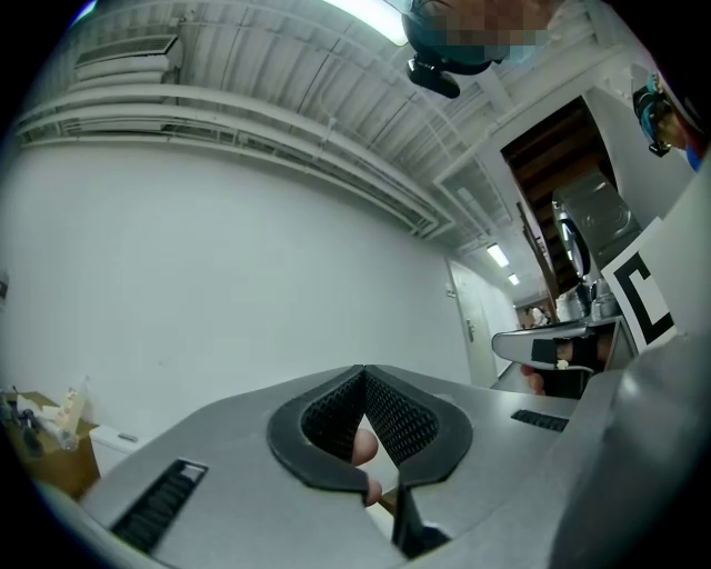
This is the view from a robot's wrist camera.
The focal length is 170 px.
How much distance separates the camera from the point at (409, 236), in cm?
Roughly 200.3 centimetres from the viewpoint.
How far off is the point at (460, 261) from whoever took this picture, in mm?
Approximately 2696 millimetres.
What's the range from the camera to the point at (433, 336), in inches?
I'd say 60.4 inches.
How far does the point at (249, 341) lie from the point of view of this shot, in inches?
I'd estimate 29.0 inches.
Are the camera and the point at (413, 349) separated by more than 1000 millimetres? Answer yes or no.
Yes
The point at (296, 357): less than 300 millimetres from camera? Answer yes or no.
No
